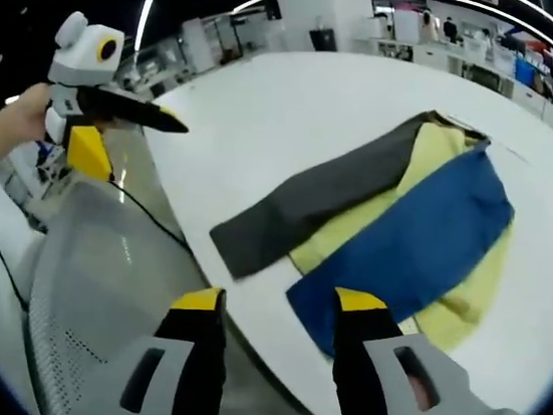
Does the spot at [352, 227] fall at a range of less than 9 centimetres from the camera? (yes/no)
no

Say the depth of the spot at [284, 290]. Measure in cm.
19.9

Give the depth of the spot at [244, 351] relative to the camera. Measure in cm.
17.9

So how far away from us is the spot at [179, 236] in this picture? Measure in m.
0.287

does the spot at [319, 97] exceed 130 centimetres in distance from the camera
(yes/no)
no

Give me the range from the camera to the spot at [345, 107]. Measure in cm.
44.6

